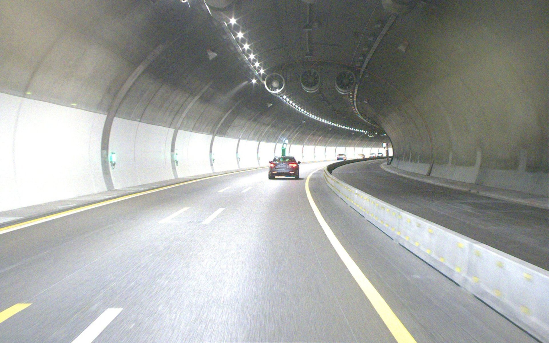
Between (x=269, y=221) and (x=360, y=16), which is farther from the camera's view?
(x=360, y=16)

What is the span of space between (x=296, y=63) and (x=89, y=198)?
141 ft

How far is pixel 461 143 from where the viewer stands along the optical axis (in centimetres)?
5816

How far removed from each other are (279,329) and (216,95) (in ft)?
182

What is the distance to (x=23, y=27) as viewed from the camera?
22891mm

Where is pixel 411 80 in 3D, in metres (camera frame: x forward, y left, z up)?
(63.42, -8.97, 5.62)

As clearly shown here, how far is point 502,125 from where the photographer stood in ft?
148

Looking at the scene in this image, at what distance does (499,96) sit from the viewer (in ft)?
141

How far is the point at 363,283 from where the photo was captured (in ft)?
37.5

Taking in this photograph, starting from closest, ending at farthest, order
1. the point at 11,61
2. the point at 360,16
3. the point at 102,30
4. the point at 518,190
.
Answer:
the point at 11,61
the point at 102,30
the point at 518,190
the point at 360,16

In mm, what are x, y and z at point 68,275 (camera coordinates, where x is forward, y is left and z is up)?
(12027, 2510, -1313)

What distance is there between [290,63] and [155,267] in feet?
191

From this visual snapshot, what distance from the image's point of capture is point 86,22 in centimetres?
2723

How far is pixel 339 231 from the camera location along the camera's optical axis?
744 inches

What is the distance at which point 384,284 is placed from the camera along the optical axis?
1128 centimetres

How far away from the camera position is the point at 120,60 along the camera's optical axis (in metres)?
34.3

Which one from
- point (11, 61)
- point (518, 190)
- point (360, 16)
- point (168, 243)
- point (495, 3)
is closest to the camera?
point (168, 243)

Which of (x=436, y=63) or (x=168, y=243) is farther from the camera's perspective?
(x=436, y=63)

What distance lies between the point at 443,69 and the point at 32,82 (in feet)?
94.2

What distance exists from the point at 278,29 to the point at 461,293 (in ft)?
137

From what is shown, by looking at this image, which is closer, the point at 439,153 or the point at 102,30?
the point at 102,30

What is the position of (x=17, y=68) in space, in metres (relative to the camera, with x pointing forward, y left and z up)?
(24.44, 6.36, 2.46)

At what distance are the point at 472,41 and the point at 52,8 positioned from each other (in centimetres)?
2084
